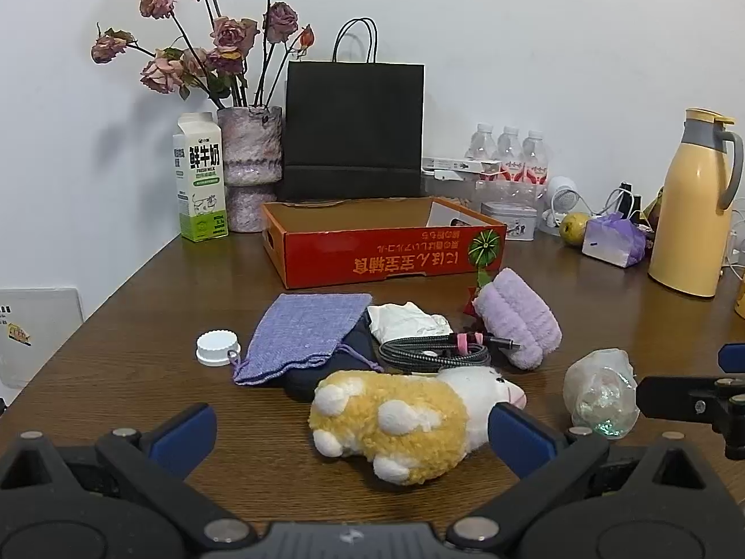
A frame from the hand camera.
I'm about to grab the white bottle cap at (216, 347). How wide is it?
A: 3.9 centimetres
B: 1.9 centimetres
A: 3.9 centimetres
Which one is less deep in the scene, the yellow-and-white plush toy or the lilac fluffy cloth?
A: the yellow-and-white plush toy
B: the lilac fluffy cloth
A: the yellow-and-white plush toy
Could you check which is nearer to the camera, the yellow thermos jug or the white bottle cap at (216, 347)?
A: the yellow thermos jug
B: the white bottle cap
B: the white bottle cap
